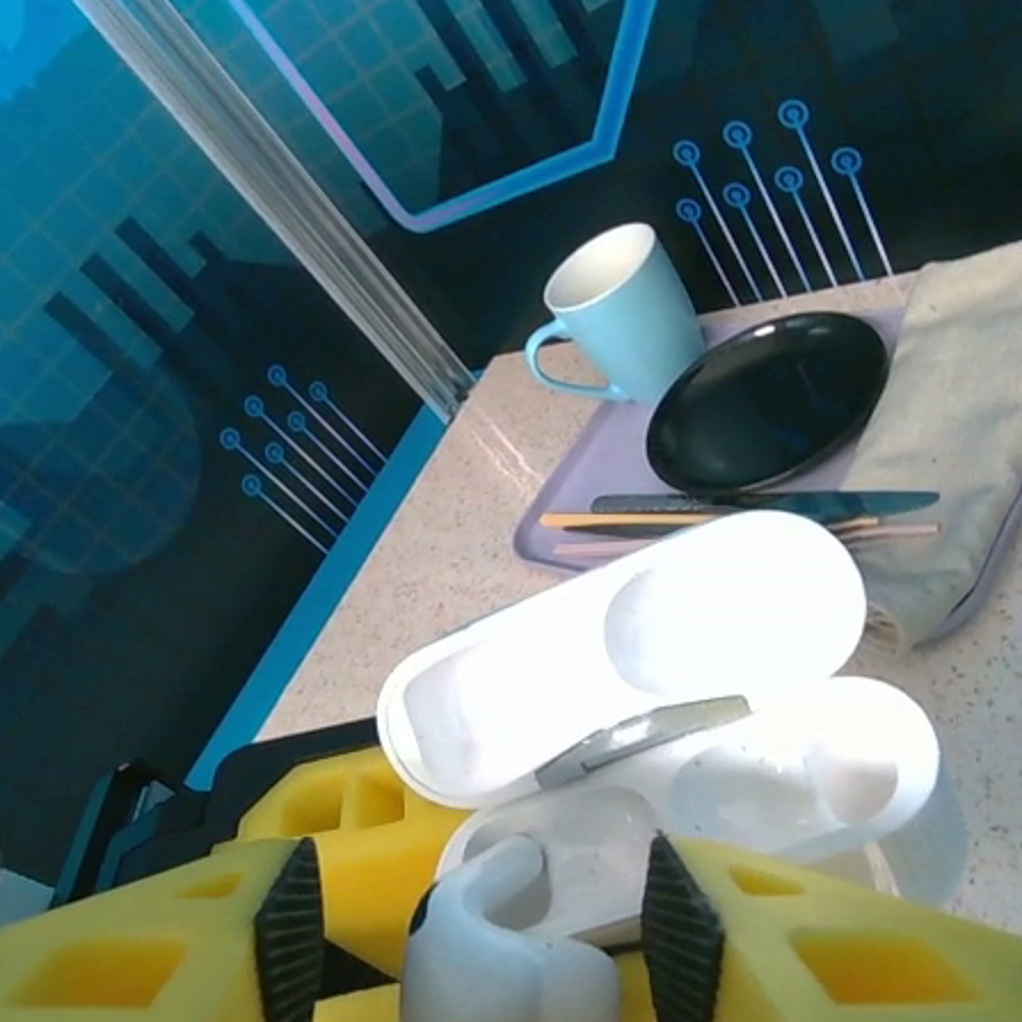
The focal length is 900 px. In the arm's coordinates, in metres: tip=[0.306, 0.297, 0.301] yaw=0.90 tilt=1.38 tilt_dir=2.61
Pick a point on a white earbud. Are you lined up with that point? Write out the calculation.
White earbud: pixel (501, 1004)
Going straight down, the gripper lands at: (529, 920)
Error right in the image ~ -0.003 m
Error up in the image ~ -0.009 m
Image right, in the arm's axes = (cos(yaw), sin(yaw)) = (cos(0.90), sin(0.90)) = (0.622, 0.783)
Image up, in the arm's axes = (-sin(yaw), cos(yaw)) = (-0.783, 0.622)
Move = error right * image right + error up * image up = -0.003 * (0.622, 0.783) + (-0.009) * (-0.783, 0.622) = (0.005, -0.008) m
Target = tip + move = (0.306, 0.297) + (0.005, -0.008) = (0.311, 0.289) m
Distance to move = sqrt(0.005**2 + (-0.008)**2) = 0.009 m
Lined up (within 0.02 m)? 0.009 < 0.02, so yes
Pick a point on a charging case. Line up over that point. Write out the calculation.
Charging case: pixel (810, 799)
Going straight down, the gripper lands at: (529, 920)
Error right in the image ~ 0.031 m
Error up in the image ~ 0.007 m
Image right, in the arm's axes = (cos(yaw), sin(yaw)) = (cos(0.90), sin(0.90)) = (0.622, 0.783)
Image up, in the arm's axes = (-sin(yaw), cos(yaw)) = (-0.783, 0.622)
Move = error right * image right + error up * image up = 0.031 * (0.622, 0.783) + 0.007 * (-0.783, 0.622) = (0.014, 0.029) m
Target = tip + move = (0.306, 0.297) + (0.014, 0.029) = (0.320, 0.326) m
Distance to move = sqrt(0.014**2 + 0.029**2) = 0.032 m
Lined up to begin with (within 0.02 m)? 0.032 >= 0.02, so no
